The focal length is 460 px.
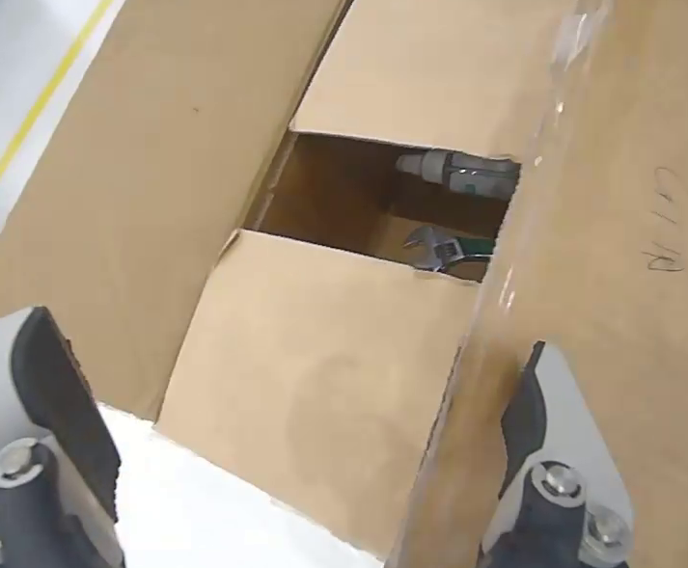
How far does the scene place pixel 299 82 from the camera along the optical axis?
304mm

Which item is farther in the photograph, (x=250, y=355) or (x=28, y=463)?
(x=250, y=355)

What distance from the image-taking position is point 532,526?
0.248 ft

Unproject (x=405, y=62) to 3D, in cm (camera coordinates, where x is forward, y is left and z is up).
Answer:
(27.4, -3.4, 12.5)

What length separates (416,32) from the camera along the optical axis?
0.916 feet

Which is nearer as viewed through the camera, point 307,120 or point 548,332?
point 548,332

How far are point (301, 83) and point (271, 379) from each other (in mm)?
194

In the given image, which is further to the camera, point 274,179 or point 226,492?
point 226,492

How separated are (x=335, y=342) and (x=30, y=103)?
7.962 feet

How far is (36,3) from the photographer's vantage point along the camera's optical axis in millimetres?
2357

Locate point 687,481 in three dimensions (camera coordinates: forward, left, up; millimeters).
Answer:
(158, -118, -67)

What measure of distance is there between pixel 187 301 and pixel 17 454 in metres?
0.20

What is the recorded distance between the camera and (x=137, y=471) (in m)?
0.41

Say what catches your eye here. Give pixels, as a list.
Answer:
- wrench [433,253]

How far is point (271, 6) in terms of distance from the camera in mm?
313

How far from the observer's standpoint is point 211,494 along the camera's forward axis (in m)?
0.38

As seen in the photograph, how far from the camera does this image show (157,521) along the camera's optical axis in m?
0.39

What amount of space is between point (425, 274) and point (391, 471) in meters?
0.09
